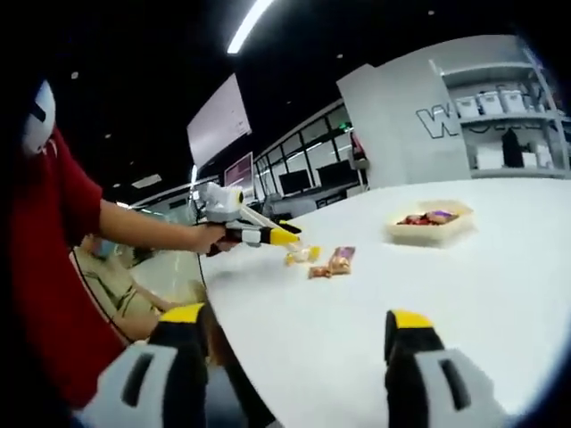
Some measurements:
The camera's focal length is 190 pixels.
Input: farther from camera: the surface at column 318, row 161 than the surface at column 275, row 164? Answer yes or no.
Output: no
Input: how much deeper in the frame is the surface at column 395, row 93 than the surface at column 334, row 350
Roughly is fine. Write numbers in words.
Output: one hundred seventy centimetres
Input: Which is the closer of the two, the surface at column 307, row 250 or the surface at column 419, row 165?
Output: the surface at column 307, row 250
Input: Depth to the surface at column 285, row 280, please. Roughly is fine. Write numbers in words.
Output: thirty-one centimetres
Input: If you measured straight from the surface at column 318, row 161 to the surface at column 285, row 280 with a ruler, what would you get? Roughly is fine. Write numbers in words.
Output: three hundred eighty-two centimetres
